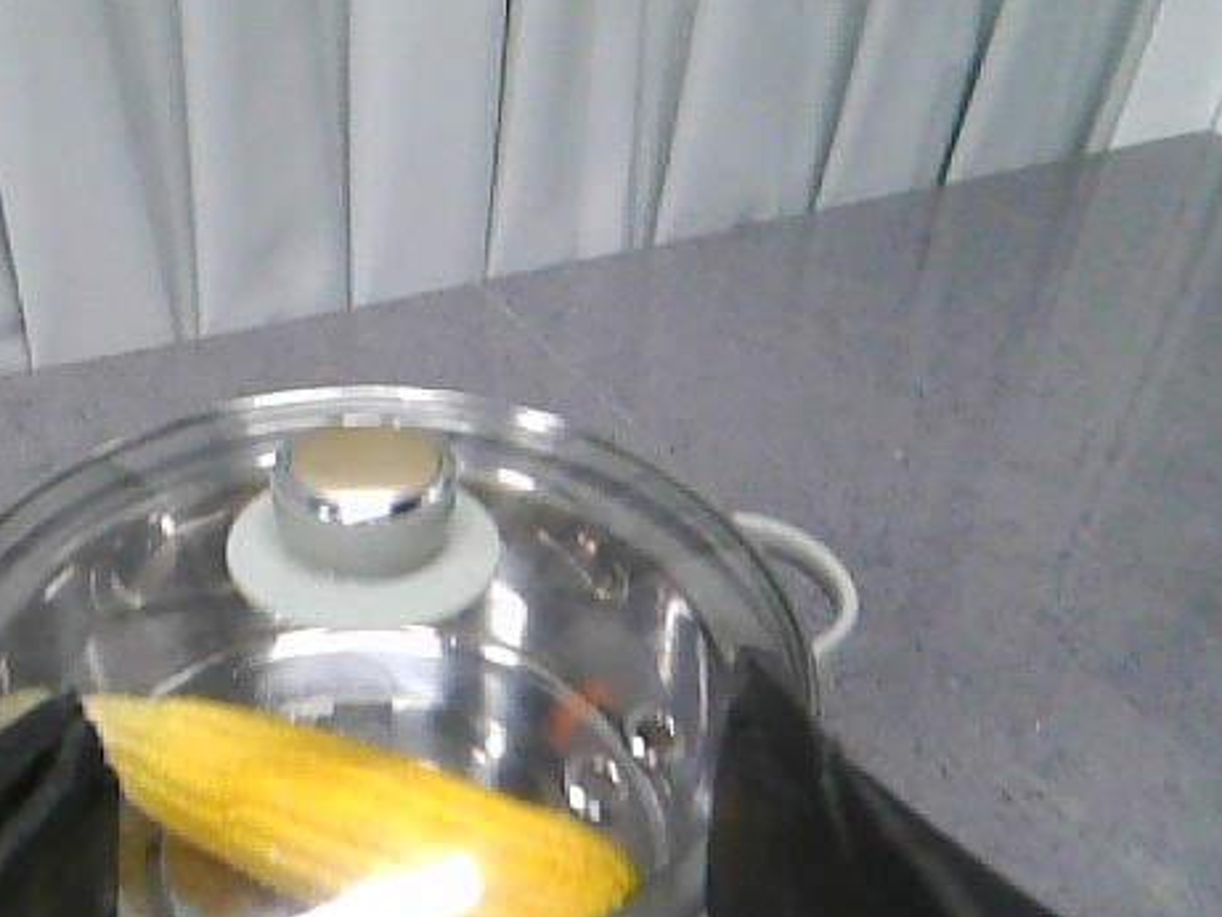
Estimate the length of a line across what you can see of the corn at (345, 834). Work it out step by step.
Real span ≈ 4.7 cm
Endpoints: (320, 902), (377, 748)
Apparent span = √((377 − 320)² + (902 − 748)²) = 164 px
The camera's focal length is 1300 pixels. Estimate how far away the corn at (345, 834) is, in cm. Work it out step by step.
Depth = focal length × real span / apparent span = 1300 × 4.7 / 164 = 37.3 cm
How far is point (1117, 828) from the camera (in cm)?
47.3
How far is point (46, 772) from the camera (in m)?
0.099
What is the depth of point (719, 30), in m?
0.786
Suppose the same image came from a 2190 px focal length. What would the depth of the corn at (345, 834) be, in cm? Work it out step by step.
Depth = focal length × real span / apparent span = 2190 × 4.7 / 164 = 62.8 cm
